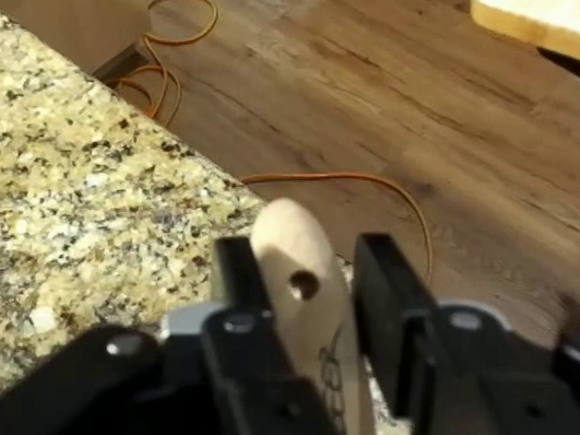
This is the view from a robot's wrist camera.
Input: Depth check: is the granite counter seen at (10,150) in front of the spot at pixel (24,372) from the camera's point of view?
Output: No.
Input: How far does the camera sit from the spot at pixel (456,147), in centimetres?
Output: 158.1 centimetres.
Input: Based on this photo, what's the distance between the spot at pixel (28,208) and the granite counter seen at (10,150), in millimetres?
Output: 51 millimetres.
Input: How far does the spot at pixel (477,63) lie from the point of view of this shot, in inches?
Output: 67.3 inches.
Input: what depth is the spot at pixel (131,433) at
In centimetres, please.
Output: 11.7 centimetres.
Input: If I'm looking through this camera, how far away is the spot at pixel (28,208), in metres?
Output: 0.447 metres.
